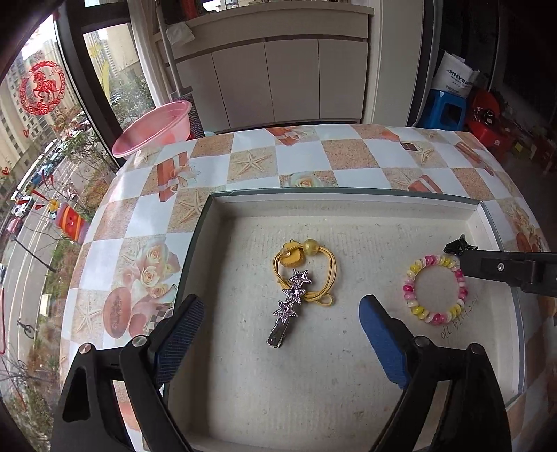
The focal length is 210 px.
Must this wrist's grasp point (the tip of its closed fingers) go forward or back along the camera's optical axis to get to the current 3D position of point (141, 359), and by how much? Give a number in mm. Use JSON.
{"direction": "back", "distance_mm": 73}

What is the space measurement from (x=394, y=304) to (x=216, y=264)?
15.5cm

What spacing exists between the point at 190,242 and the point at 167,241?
2.42 inches

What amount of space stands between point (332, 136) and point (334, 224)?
163 millimetres

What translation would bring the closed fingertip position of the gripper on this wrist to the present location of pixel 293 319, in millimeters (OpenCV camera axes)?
(10, 26, 22)

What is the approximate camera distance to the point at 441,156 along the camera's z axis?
0.812 feet

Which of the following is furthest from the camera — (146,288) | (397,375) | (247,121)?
(247,121)

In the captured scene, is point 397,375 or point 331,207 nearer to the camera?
point 397,375

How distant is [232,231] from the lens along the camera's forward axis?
0.203 meters

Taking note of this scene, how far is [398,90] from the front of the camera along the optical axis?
0.886m

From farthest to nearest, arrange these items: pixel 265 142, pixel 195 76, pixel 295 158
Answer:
pixel 195 76, pixel 265 142, pixel 295 158

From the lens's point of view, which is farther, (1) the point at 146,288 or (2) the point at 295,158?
(2) the point at 295,158

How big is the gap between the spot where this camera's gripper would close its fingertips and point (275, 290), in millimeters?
37

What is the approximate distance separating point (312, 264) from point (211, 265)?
0.088 metres

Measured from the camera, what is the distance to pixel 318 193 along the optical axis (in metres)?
0.182

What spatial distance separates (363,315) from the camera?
106 mm

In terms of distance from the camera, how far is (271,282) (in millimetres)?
171

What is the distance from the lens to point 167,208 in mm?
227

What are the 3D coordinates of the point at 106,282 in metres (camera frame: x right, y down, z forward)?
(-0.190, 0.049, 0.174)

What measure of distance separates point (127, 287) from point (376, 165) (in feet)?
1.042

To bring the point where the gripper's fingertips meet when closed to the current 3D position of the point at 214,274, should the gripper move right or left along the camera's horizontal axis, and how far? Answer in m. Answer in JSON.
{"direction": "left", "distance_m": 0.058}

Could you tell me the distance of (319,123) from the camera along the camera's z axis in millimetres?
1264

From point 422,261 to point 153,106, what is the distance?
1545mm

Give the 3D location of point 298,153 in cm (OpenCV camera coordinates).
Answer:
(2.3, -11.1, 26.5)

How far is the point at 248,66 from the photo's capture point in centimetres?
89.8

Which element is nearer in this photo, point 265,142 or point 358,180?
point 358,180

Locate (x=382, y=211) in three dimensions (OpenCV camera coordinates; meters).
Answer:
(0.099, -0.025, 0.193)
